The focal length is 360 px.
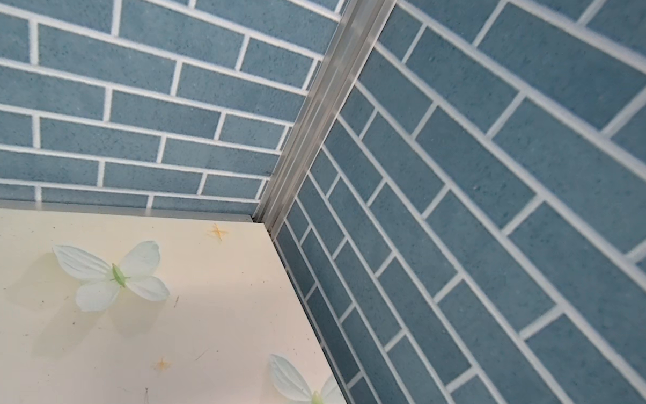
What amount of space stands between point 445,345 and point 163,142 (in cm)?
35.9

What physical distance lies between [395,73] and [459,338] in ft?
0.82

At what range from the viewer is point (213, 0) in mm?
355

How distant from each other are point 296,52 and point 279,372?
12.93 inches

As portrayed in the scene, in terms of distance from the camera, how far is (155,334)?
31.5 cm

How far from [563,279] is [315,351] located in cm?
23.9

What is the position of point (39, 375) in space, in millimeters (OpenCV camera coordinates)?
(-224, 126, 240)

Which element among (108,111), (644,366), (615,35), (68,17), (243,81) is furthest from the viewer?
(243,81)

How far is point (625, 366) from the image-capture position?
24.7cm

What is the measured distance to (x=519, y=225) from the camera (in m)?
0.30

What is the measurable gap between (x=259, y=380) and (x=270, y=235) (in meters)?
0.25

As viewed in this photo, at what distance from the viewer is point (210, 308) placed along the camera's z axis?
0.37m

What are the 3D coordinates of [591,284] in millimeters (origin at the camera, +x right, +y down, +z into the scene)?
(173, 53, 265)

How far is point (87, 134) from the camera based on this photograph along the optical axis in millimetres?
361

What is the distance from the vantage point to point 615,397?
247 millimetres

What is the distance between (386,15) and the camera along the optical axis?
16.68 inches

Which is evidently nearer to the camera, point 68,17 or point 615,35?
point 615,35

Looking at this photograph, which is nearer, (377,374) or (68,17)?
(68,17)

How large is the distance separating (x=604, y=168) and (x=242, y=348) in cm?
31.7

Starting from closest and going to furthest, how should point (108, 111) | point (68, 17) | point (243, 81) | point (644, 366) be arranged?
point (644, 366), point (68, 17), point (108, 111), point (243, 81)

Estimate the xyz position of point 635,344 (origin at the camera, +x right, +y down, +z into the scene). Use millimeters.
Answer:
(187, 83, 245)

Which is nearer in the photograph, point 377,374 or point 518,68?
point 518,68

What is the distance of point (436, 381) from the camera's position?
1.117 ft
